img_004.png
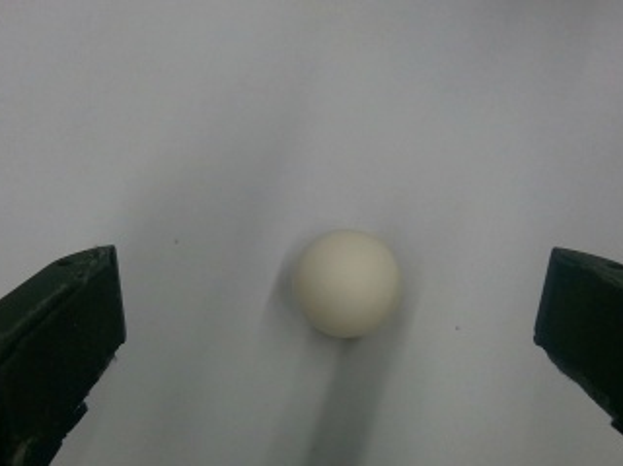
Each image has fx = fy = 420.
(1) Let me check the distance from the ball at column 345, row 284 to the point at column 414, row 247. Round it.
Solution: Around 5 cm.
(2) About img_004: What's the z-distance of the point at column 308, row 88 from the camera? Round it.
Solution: Around 22 cm.
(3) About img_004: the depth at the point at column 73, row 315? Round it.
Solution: Around 7 cm.
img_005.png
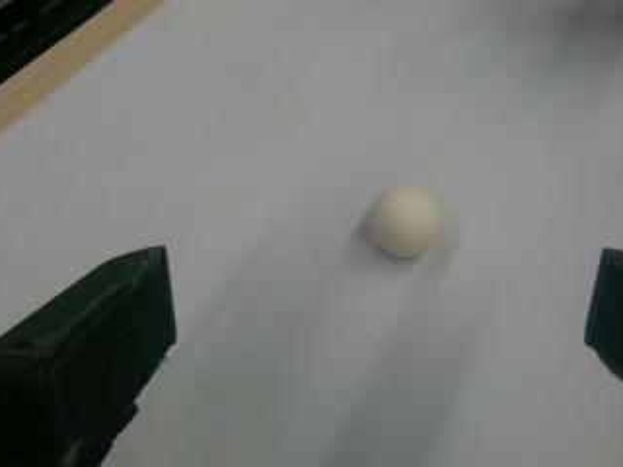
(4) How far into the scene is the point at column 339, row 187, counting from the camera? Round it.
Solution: Around 27 cm.
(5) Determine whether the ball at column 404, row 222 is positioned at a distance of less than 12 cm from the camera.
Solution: No.
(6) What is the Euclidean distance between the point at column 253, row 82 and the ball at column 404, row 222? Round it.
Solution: Around 20 cm.
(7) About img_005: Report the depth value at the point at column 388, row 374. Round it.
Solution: Around 21 cm.
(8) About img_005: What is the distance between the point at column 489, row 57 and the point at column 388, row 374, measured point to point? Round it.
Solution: Around 26 cm.
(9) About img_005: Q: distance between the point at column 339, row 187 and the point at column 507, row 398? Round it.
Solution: Around 15 cm.
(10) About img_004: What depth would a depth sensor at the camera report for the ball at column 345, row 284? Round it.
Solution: Around 15 cm.
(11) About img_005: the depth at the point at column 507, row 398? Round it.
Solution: Around 19 cm.
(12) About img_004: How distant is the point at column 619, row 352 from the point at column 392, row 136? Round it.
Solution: Around 15 cm.
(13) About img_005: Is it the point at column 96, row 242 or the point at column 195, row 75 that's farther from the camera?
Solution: The point at column 195, row 75.
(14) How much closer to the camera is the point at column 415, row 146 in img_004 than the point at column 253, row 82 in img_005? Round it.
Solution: 14 cm.
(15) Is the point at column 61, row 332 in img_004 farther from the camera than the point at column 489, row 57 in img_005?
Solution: No.
